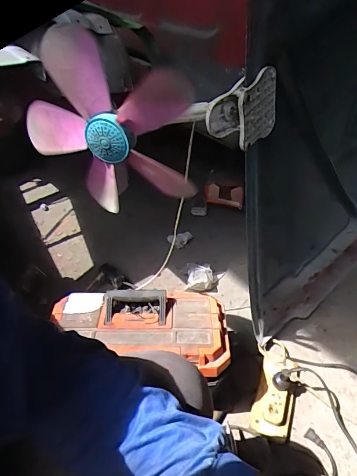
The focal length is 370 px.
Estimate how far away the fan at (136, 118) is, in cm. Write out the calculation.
Opposite edges: (26, 118), (275, 118)
True size ≈ 37.9 cm
Size in the image = 275 - 26 = 249 px
Distance = focal length · true size / size in the image = 370 · 37.9 / 249 = 56.3 cm
